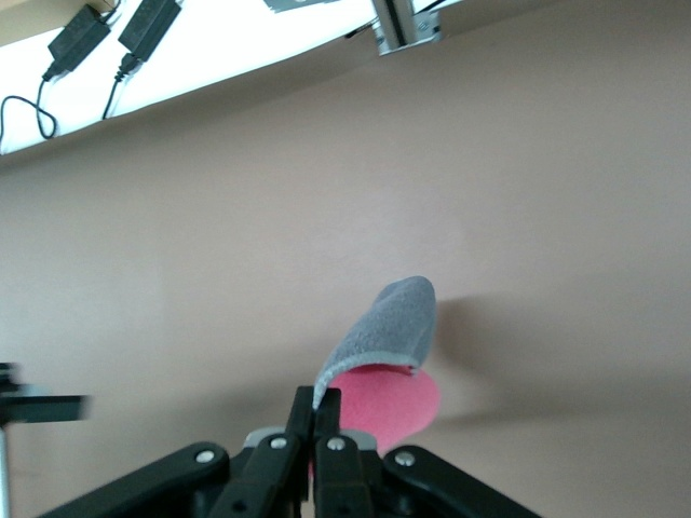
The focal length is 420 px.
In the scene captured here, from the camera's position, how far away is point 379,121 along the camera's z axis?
0.556 metres

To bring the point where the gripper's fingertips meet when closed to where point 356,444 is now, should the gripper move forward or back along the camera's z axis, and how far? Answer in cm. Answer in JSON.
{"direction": "back", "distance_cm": 4.5}

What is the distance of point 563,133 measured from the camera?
485mm

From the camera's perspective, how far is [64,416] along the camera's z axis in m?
0.414

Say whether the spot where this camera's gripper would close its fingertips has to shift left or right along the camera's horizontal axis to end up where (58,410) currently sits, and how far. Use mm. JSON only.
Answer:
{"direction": "left", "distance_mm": 276}

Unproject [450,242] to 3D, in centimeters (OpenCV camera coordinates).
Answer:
(12.6, -2.3, 51.6)

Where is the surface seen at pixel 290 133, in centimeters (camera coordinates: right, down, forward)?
(-8.2, -18.2, 59.6)

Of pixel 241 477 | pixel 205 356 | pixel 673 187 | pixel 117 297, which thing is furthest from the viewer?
pixel 117 297

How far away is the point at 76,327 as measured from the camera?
69.4 centimetres

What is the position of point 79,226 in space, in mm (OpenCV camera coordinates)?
(-460, -59, 709)

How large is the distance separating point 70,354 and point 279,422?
396 mm

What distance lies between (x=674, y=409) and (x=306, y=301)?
1.417ft

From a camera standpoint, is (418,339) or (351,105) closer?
(418,339)

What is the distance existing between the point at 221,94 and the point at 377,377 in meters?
0.575

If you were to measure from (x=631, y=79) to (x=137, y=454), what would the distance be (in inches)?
32.83

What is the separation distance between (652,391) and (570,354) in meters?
0.085

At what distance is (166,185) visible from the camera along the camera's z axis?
2.157ft

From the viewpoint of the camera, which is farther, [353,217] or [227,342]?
[227,342]

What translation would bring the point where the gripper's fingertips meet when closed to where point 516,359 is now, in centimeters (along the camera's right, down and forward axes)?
(20.6, 5.5, 31.9)

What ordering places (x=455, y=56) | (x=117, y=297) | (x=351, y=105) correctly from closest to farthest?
(x=455, y=56) < (x=351, y=105) < (x=117, y=297)

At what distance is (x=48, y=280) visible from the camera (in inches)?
28.40

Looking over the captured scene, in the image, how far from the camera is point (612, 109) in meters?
0.471

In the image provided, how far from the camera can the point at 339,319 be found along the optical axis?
552 mm

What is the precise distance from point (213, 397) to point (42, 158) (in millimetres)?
546

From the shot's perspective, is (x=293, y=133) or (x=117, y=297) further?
(x=117, y=297)

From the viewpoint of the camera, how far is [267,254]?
0.592 metres

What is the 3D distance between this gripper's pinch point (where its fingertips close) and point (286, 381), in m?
0.424
